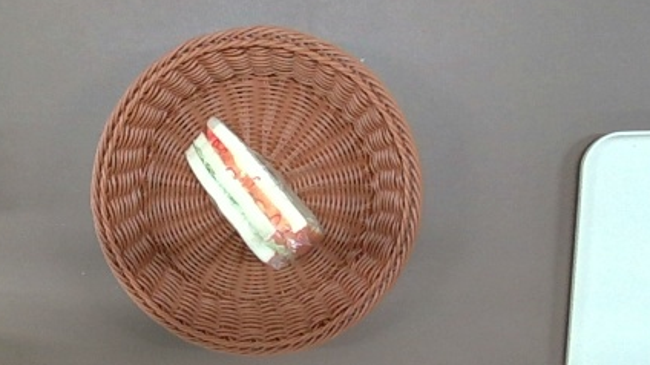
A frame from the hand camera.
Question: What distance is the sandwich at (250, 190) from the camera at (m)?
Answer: around 0.483 m

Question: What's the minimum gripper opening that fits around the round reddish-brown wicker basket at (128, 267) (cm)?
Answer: around 29.1 cm

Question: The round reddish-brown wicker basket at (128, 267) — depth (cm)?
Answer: around 54.9 cm

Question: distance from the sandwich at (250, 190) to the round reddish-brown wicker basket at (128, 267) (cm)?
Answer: around 14.7 cm

